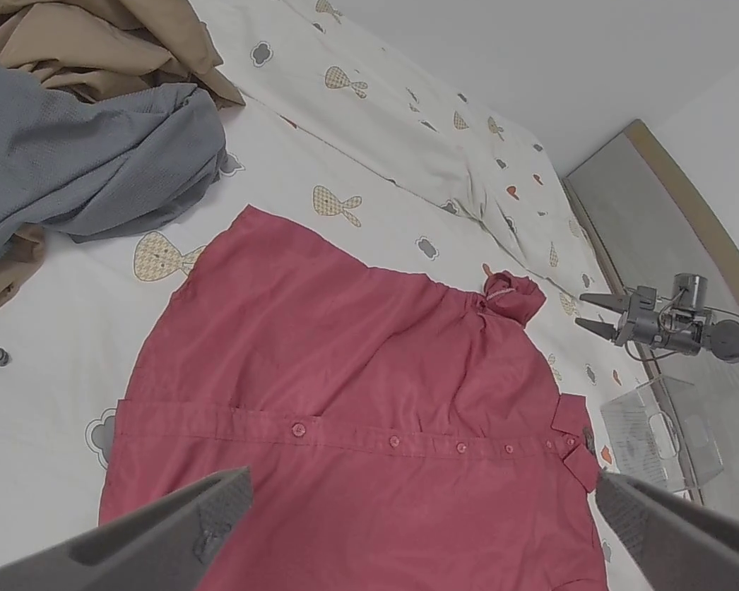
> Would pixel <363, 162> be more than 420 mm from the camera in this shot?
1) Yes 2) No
1
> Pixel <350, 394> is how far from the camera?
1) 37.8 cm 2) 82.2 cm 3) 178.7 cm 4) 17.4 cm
1
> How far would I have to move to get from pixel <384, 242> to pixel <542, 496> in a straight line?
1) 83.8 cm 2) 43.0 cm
2
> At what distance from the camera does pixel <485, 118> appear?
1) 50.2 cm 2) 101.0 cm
2
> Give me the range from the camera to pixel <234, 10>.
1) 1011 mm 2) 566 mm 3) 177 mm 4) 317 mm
2
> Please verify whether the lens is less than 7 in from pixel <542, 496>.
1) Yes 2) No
2
